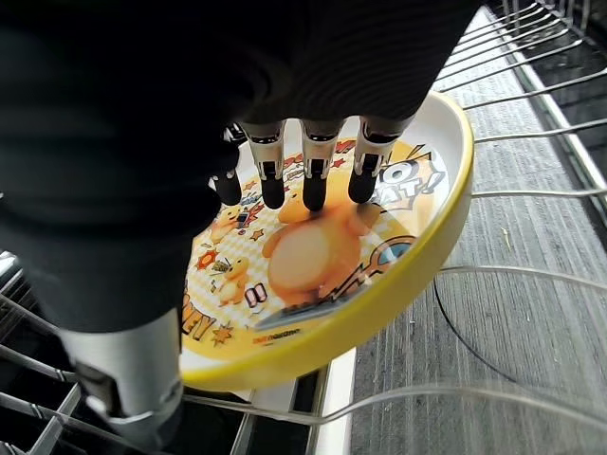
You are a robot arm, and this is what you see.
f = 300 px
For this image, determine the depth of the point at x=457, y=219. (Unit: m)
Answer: ~0.110 m
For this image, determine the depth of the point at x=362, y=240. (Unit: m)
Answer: ~0.144 m
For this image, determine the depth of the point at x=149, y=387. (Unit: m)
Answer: ~0.077 m
